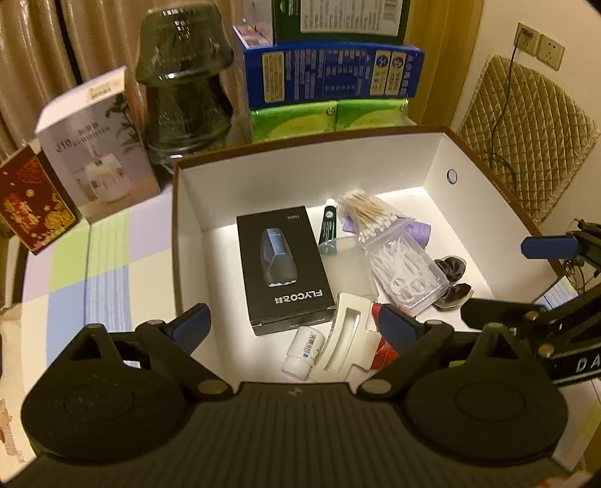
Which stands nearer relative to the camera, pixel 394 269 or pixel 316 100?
pixel 394 269

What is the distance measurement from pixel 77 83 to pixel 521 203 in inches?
69.90

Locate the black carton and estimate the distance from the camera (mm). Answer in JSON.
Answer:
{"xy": [284, 268], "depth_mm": 269}

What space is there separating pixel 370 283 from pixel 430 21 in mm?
715

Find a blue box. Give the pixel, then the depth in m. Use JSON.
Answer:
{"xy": [330, 77], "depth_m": 0.346}

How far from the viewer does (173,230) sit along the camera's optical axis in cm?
21.2

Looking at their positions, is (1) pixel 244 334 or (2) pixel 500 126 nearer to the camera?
(1) pixel 244 334

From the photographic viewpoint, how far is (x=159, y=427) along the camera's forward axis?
0.043 meters

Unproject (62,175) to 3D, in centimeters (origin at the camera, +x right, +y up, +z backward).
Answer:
(-31.4, 8.6, -27.4)

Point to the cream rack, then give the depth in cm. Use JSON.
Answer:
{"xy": [343, 344], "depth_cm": 24.8}

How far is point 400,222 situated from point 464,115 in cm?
79.2

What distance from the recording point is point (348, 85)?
0.363 metres

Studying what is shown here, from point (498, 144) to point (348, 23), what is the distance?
2.254ft

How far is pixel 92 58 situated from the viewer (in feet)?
2.556

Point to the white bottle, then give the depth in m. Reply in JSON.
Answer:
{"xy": [303, 351], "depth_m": 0.249}

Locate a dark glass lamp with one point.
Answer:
(184,82)

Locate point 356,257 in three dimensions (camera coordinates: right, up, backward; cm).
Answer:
(7.3, -2.2, -32.4)

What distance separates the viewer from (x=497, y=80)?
1.898ft

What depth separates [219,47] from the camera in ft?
0.848

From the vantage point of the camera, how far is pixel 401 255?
0.290 m

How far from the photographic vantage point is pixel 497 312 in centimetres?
11.5

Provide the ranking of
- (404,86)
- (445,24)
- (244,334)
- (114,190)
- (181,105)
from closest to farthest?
(244,334)
(181,105)
(114,190)
(404,86)
(445,24)
